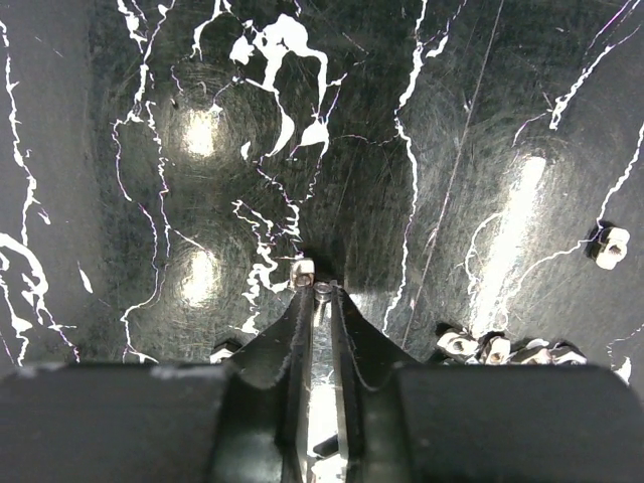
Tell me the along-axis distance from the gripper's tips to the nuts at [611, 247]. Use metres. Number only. 0.009
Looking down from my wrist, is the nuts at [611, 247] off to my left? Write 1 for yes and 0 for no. 0
